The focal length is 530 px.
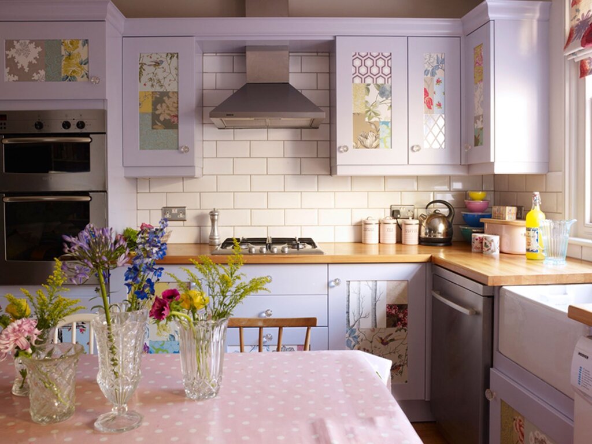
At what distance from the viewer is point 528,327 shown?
195cm

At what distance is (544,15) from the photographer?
113 inches

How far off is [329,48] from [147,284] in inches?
100.0

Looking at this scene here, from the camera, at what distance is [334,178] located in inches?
136

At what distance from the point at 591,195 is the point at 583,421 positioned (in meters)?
1.46

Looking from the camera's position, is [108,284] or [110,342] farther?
[108,284]

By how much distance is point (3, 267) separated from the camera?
284 cm

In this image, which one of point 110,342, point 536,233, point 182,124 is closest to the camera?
point 110,342

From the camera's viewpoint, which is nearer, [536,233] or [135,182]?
[536,233]

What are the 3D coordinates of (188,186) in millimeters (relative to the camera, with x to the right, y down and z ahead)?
(-698, -231, 3430)

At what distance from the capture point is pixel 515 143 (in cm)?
288

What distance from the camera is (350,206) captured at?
3.47 m

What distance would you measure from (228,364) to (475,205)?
2.33m

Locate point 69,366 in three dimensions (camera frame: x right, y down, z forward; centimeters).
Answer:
(-48, 31, 112)

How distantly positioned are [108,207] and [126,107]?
2.05 ft

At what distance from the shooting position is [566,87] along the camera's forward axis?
275cm

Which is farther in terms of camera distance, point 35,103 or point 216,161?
point 216,161

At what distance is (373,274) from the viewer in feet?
9.30

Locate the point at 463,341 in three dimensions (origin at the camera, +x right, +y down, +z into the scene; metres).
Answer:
(0.76, 0.54, 2.38)

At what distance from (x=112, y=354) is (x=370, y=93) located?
93.6 inches

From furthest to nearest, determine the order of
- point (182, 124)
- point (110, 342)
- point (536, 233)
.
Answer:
point (182, 124)
point (536, 233)
point (110, 342)

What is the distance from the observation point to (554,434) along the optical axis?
5.80ft

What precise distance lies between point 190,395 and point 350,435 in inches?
15.6
